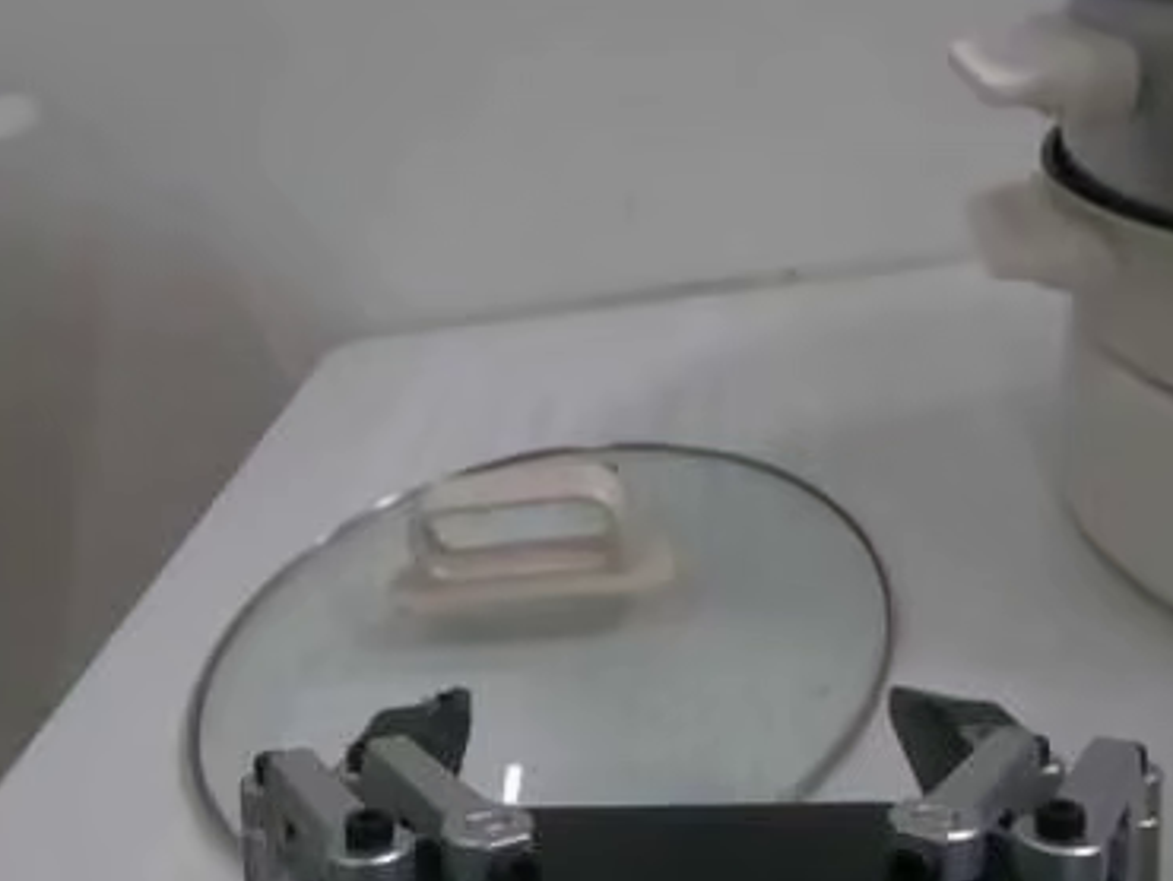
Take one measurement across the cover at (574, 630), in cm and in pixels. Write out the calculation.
True span ≈ 29.0 cm
Endpoints: (210, 653), (893, 610)
Apparent span = sqrt((893 - 210)^2 + (653 - 610)^2) = 684 px
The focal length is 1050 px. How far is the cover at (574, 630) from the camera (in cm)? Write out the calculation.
Depth = focal length * true span / apparent span = 1050 * 29.0 / 684 = 44.5 cm
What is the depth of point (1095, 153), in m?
0.345
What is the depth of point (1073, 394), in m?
0.404
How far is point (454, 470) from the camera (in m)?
0.565
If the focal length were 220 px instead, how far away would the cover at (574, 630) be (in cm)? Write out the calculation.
Depth = focal length * true span / apparent span = 220 * 29.0 / 684 = 9.3 cm
